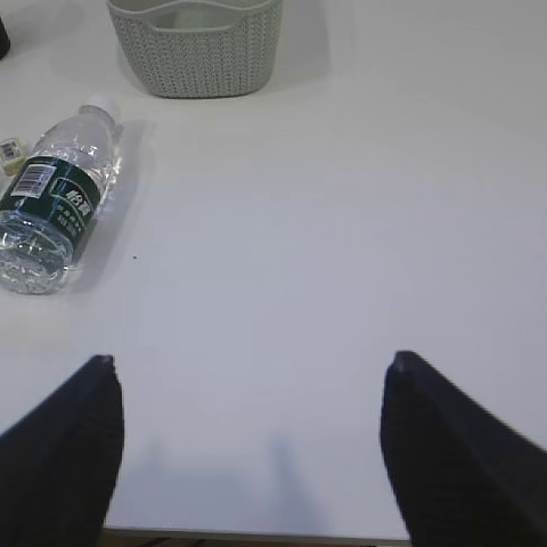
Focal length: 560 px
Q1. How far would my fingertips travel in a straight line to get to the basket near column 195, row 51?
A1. 411 millimeters

